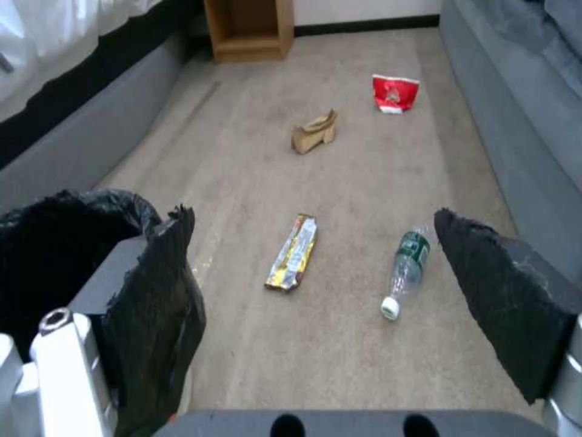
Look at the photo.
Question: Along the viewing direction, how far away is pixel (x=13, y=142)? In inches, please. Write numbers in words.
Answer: Thirty inches

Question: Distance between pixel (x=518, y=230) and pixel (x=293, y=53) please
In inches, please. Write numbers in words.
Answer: Fifty inches

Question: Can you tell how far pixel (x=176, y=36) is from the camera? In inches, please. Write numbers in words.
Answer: Sixty-two inches

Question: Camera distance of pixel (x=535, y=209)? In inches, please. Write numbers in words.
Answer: Twenty-three inches

